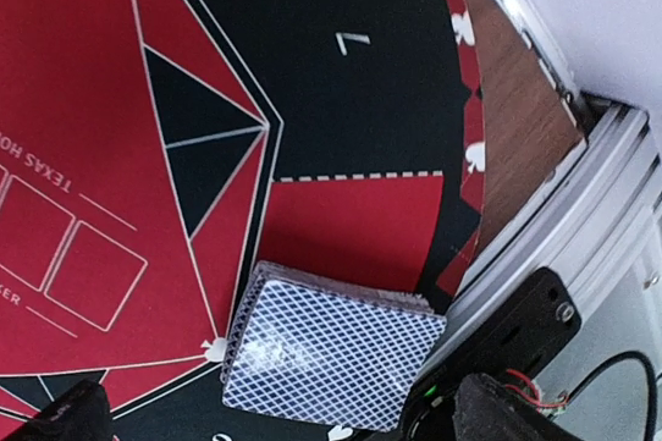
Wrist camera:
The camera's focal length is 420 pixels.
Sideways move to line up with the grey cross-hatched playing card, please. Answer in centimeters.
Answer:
1.8 cm to the right
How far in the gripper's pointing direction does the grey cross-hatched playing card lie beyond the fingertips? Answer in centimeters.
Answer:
about 5.6 cm
